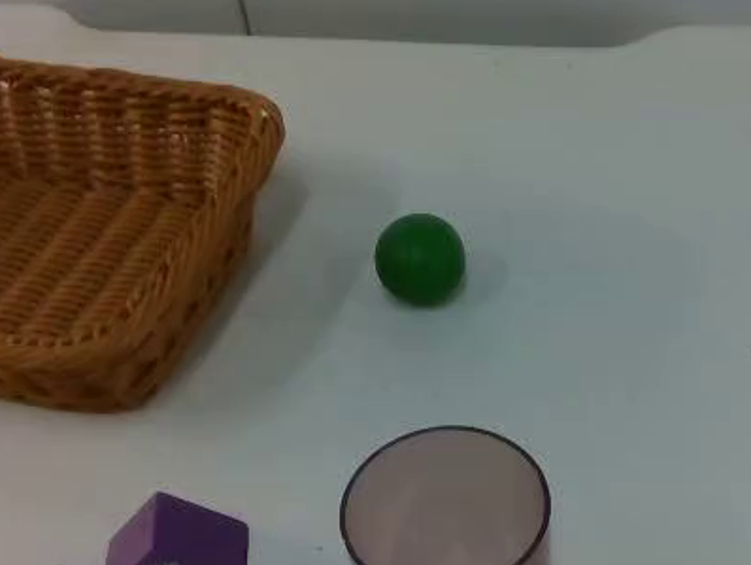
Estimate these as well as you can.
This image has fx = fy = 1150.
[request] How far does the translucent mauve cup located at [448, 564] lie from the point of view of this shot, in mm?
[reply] 436 mm
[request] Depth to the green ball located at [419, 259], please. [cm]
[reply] 55.4 cm
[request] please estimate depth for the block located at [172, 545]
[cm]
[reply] 45.5 cm
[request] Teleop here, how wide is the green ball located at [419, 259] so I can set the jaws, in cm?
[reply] 4.4 cm
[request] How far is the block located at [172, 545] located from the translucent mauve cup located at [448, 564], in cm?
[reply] 11.1 cm
